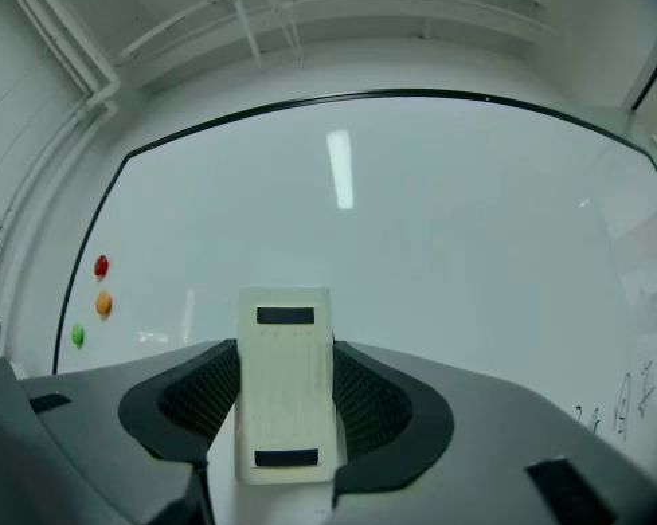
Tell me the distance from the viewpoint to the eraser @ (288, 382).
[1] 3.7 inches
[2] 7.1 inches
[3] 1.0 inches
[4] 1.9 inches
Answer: 1
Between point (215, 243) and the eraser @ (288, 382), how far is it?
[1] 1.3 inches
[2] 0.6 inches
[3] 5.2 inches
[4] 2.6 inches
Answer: 3
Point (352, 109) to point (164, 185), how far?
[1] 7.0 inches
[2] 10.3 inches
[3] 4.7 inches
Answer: 2
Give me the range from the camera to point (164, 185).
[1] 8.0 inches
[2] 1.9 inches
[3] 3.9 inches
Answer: 1
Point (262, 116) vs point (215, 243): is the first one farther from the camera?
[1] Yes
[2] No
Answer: 1
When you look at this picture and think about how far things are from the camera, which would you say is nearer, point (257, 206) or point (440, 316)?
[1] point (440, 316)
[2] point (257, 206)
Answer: 1
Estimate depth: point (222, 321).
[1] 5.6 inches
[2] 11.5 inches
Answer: 1
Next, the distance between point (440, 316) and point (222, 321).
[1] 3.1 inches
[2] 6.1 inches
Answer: 2
